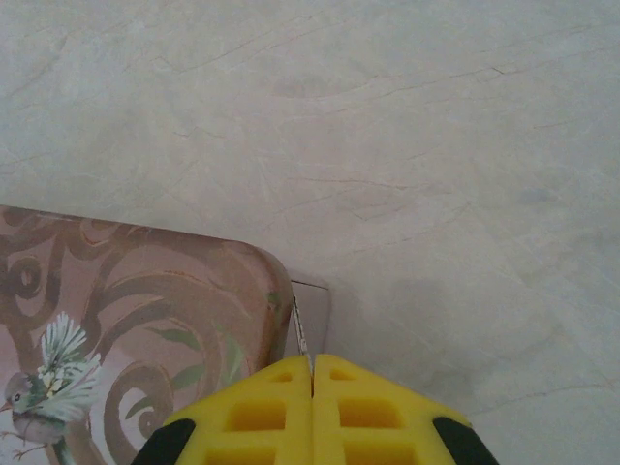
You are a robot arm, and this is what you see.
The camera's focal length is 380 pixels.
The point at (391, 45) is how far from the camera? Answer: 0.187 m.
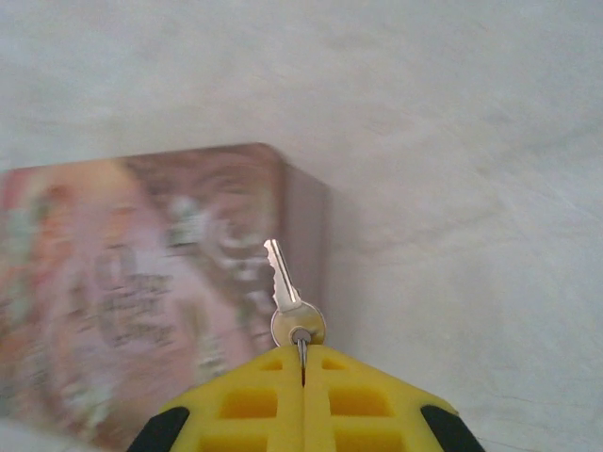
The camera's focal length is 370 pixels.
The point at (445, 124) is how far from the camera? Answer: 0.238 m.
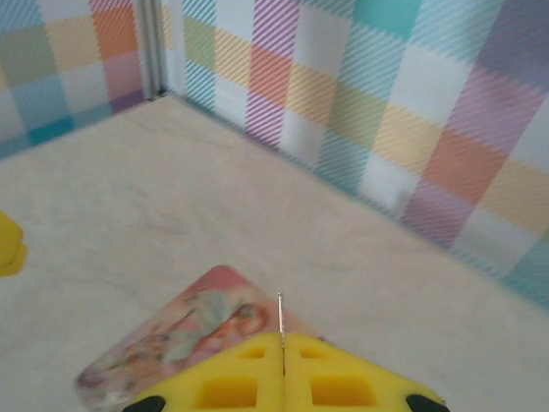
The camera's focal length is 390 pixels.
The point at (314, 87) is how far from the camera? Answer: 0.626 m.
